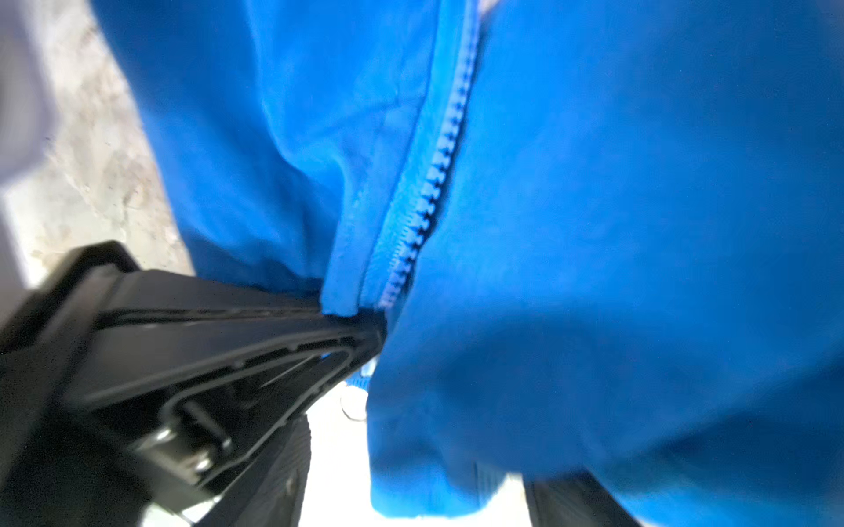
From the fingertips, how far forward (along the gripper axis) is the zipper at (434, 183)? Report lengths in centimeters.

1.2cm

